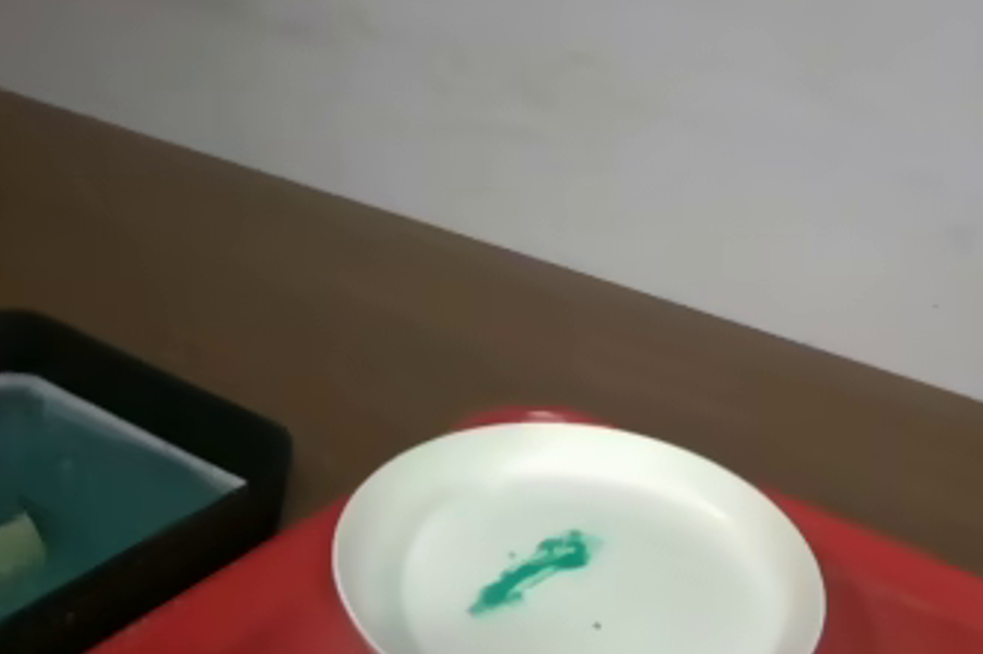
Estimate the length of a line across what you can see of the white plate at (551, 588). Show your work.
Real span ≈ 18.4 cm
Endpoints: (341, 588), (821, 588)
Apparent span = 821 - 341 = 480 px
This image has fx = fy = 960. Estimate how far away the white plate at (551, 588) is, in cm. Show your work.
Distance from the camera = focal length × real span / apparent span = 960 × 18.4 / 480 = 36.8 cm
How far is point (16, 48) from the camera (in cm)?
88.1
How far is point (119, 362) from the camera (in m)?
0.418
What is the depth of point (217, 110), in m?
0.804
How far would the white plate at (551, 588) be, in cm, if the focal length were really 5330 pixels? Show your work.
Distance from the camera = focal length × real span / apparent span = 5330 × 18.4 / 480 = 204.3 cm
